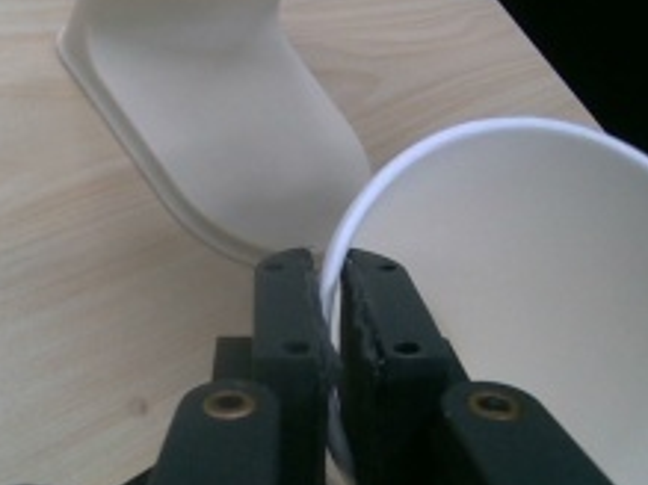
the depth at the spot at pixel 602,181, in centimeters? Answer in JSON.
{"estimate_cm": 16.5}
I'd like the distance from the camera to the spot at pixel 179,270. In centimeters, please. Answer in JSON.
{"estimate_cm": 21.4}
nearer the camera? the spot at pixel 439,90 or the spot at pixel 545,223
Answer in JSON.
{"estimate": "spot at pixel 545,223"}
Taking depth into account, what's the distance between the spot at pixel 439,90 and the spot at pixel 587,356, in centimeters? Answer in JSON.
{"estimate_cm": 22.2}
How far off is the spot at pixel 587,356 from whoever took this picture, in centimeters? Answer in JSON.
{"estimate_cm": 17.8}
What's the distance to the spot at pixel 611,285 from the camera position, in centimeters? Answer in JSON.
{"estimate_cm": 17.5}
